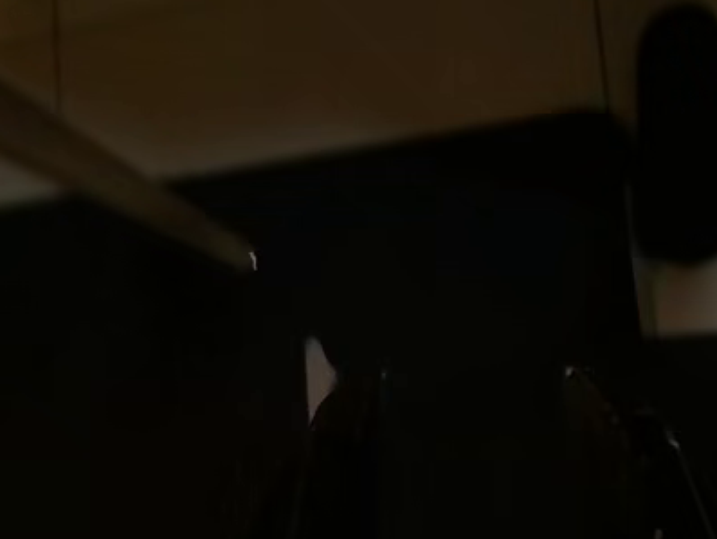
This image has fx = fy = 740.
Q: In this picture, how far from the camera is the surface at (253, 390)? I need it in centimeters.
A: 72.6cm
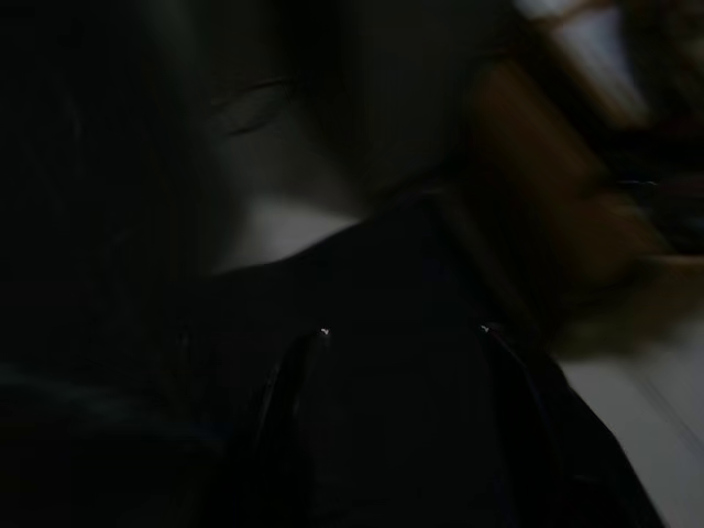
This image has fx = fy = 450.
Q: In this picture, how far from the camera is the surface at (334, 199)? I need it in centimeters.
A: 92.3cm
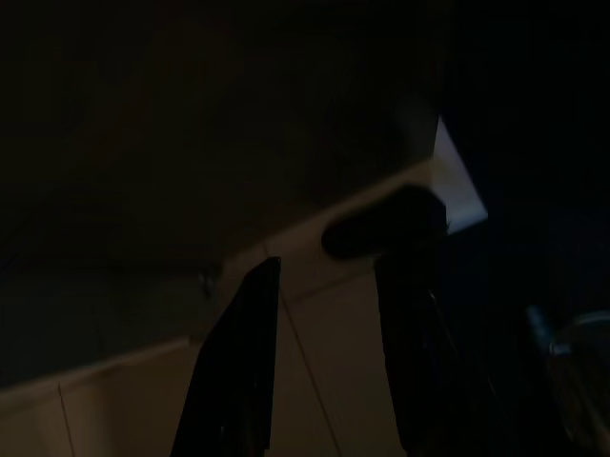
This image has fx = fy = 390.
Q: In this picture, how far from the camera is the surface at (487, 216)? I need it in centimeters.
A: 66.2cm
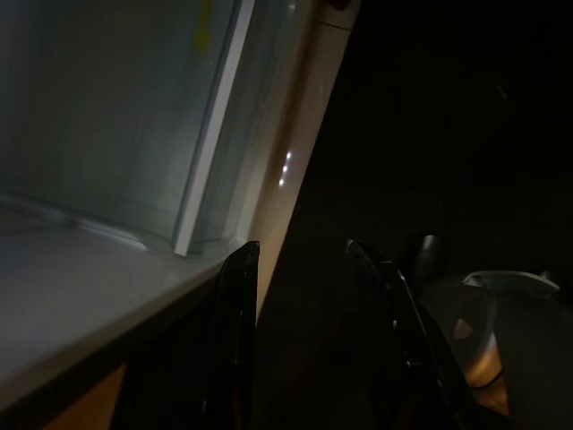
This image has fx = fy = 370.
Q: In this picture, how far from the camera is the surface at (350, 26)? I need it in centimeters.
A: 65.9cm
